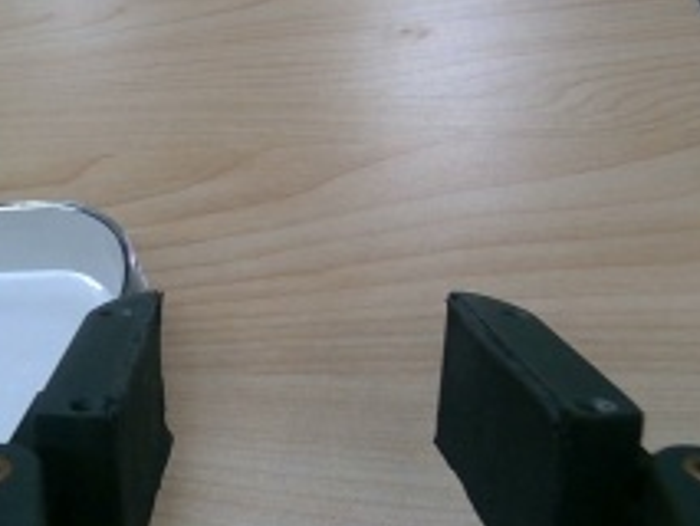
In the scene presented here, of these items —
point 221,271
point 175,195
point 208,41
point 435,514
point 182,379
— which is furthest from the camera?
point 208,41

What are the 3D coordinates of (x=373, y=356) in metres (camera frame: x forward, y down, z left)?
(0.177, 0.023, -0.005)

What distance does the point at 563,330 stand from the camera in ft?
0.590

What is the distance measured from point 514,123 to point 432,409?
104 millimetres

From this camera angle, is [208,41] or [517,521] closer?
[517,521]

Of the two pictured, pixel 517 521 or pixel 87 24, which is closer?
pixel 517 521

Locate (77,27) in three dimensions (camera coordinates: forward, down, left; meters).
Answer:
(0.287, -0.097, 0.113)

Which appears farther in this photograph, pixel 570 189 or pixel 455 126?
pixel 455 126

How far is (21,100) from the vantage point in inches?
10.11

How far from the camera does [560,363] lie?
0.084 m

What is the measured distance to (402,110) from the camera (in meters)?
0.238

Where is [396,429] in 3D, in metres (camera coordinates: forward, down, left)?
(0.164, 0.038, -0.010)

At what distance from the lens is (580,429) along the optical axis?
7.3cm

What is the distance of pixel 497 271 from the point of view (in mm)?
193

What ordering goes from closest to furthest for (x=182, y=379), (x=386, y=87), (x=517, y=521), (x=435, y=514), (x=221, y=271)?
(x=517, y=521), (x=435, y=514), (x=182, y=379), (x=221, y=271), (x=386, y=87)

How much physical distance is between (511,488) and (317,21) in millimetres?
227

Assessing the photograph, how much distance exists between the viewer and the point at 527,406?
80 millimetres

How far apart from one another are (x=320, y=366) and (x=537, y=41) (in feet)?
0.481

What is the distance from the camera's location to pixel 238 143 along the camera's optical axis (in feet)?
0.763

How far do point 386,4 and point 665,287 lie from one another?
6.02 inches

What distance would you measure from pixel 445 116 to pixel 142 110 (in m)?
0.103

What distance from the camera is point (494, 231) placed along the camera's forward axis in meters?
0.202

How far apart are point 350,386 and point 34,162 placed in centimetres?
13.9
